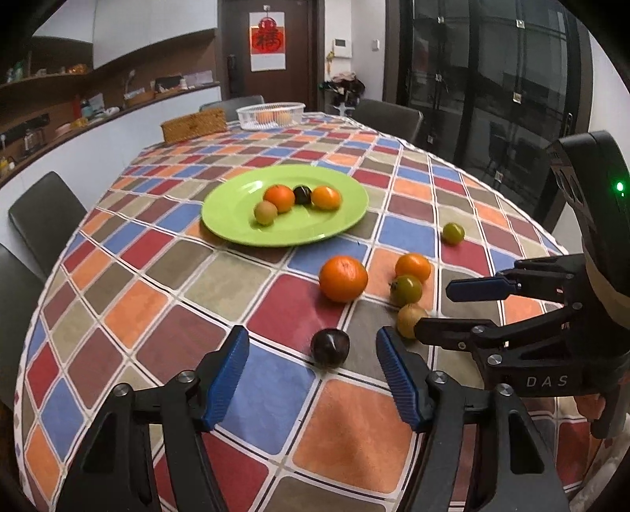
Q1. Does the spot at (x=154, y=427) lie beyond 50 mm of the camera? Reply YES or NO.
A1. YES

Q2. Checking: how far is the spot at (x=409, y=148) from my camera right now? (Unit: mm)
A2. 584 mm

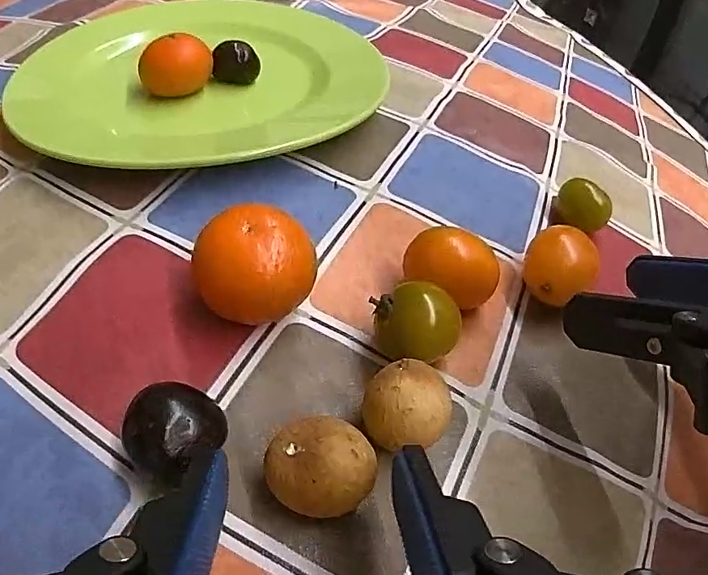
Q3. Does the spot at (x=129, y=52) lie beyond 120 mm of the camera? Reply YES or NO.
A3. YES

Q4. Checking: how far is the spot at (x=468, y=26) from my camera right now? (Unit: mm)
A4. 428 mm

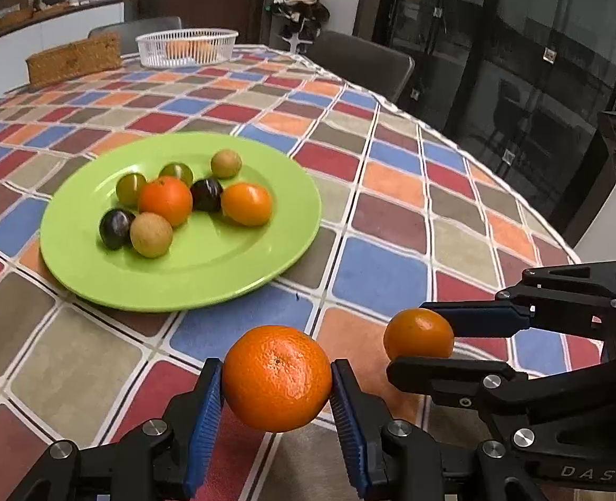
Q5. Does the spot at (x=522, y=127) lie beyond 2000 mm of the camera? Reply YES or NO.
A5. NO

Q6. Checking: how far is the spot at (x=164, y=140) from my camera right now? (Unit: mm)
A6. 292 mm

